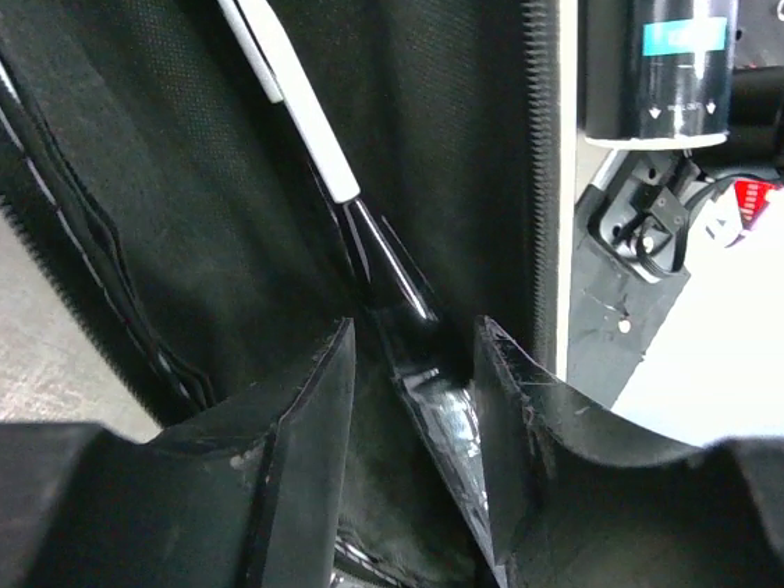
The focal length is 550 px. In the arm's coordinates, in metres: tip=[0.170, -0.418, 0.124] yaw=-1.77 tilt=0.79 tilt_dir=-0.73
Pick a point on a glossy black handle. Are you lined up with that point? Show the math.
Glossy black handle: at (436, 401)
Going straight down, the gripper lands at: (411, 332)
Error right in the picture ≈ 0.006 m
Error up in the picture ≈ -0.020 m
Picture right, in the arm's axes = (cos(yaw), sin(yaw)) = (cos(-1.77), sin(-1.77)) = (-0.198, -0.980)
Picture up, in the arm's axes = (-sin(yaw), cos(yaw)) = (0.980, -0.198)
Move = error right × picture right + error up × picture up = 0.006 × (-0.198, -0.980) + (-0.020) × (0.980, -0.198) = (-0.021, -0.002) m
New position = tip + move = (0.170, -0.418) + (-0.021, -0.002) = (0.149, -0.420) m
Distance to move = √((-0.021)² + (-0.002)²) = 0.021 m
Lined up (within 0.02 m)? 0.021 ≥ 0.02, so no
